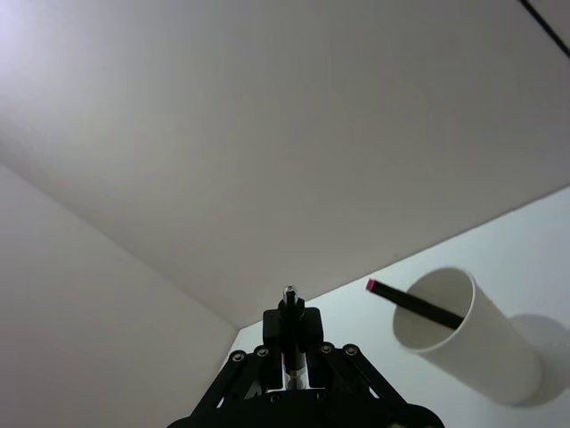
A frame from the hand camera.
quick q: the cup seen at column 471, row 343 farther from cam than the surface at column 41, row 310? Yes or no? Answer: no
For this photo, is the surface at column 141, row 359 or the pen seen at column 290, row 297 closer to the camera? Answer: the pen seen at column 290, row 297
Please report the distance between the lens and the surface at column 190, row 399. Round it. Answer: ~86 cm
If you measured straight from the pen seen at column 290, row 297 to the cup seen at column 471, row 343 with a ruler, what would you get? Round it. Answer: ~20 cm
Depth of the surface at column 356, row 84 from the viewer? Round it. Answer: ~42 cm
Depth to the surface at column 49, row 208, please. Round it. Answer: ~85 cm
